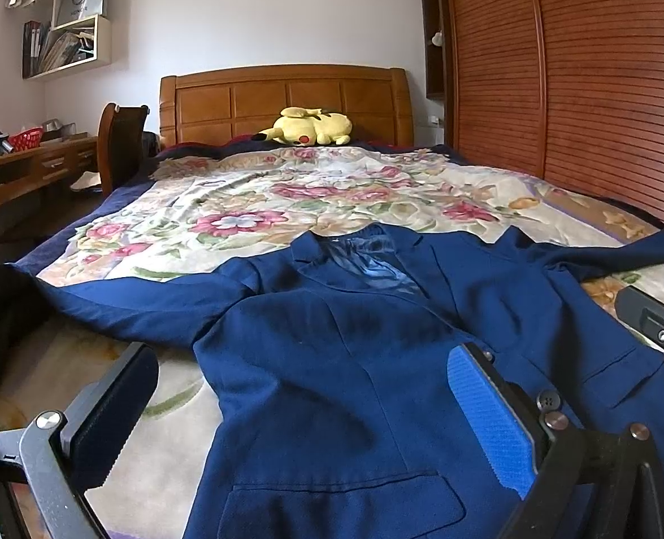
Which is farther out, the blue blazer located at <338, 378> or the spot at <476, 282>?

It's the spot at <476, 282>.

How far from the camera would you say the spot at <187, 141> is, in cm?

I'd estimate 163.8 centimeters.

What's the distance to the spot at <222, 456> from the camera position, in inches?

Roughly 7.2 inches from the viewpoint.

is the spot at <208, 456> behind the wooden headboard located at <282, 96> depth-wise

no

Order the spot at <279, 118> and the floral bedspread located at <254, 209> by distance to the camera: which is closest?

The floral bedspread located at <254, 209> is the nearer one.

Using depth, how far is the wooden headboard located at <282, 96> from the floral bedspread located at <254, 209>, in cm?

That's roughly 119.3 centimeters.

